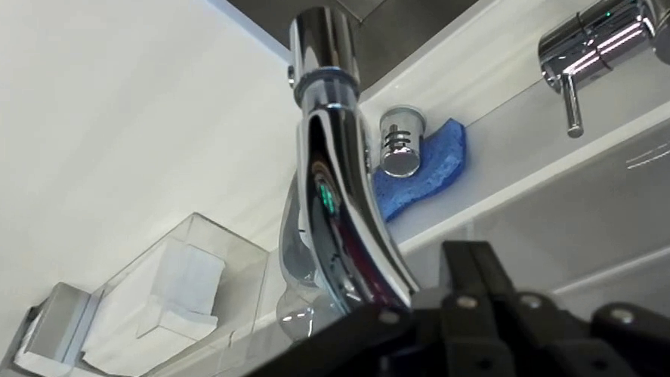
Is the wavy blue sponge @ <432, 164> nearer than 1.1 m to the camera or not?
yes
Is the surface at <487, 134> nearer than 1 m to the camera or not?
yes
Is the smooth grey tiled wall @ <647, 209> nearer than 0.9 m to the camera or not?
yes
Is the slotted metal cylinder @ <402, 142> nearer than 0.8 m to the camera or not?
yes
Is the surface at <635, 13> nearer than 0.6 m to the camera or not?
yes
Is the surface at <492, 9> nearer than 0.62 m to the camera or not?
yes
